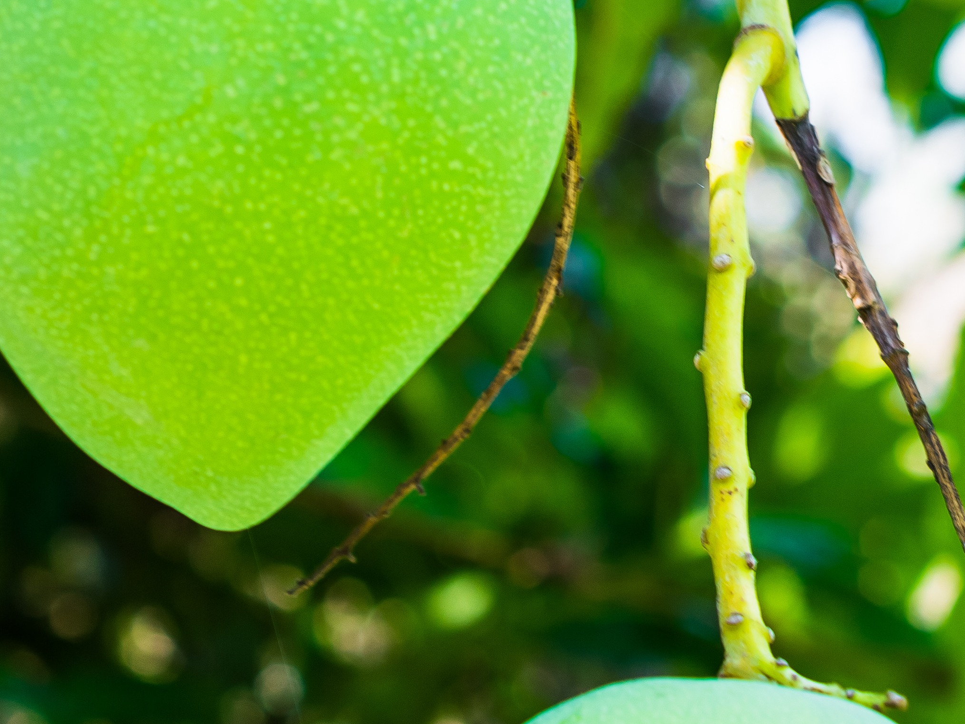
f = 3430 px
> I want to know how far the yellow-green stem at pixel 727,360 is from the camera. A rough figure will do. Reply in plain English.
Estimated at 429 mm.
> If I'm looking through this camera, how far away is pixel 448,171? A rough figure will do. Reply in plain English.
Its depth is about 423 mm.
> Depth reading at the dry brown twig at pixel 914,417? A rough figure will do. Reply in plain English.
Around 421 mm.
> Estimate the distance between the camera and pixel 29,255. A rough figure will do. Reply in plain English.
I'd say 424 mm.
